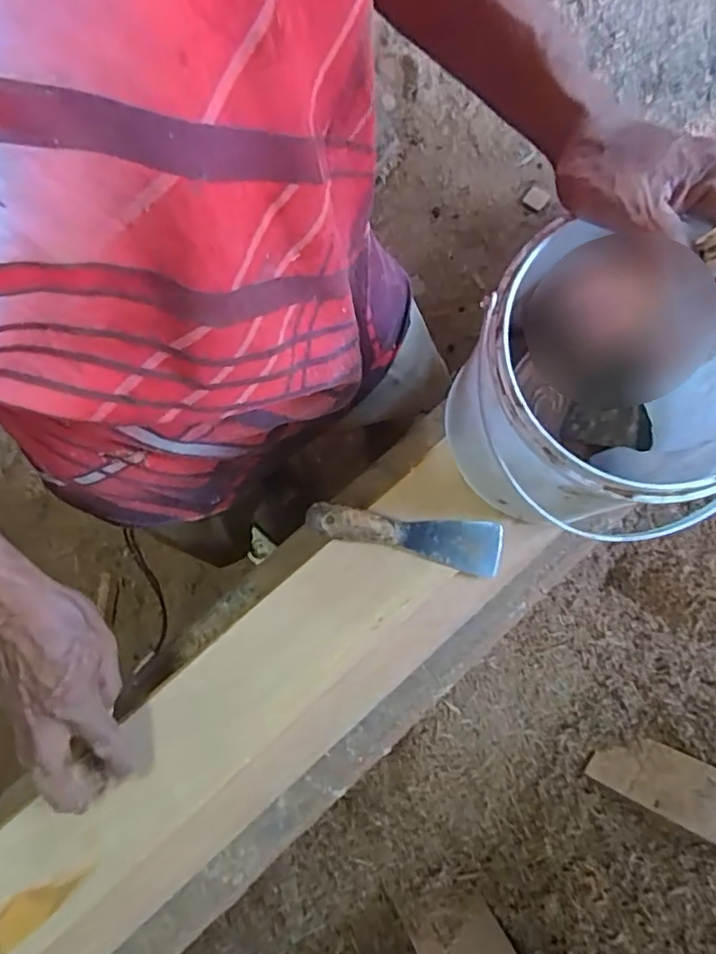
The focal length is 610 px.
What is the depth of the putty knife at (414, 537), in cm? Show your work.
Edges: (305, 523), (502, 545)
True size across the view ~ 16.6 cm
Size in the image = sqrt((502 - 305)**2 + (545 - 523)**2) = 198 px
Depth = focal length * true size / size in the image = 610 * 16.6 / 198 = 51.1 cm
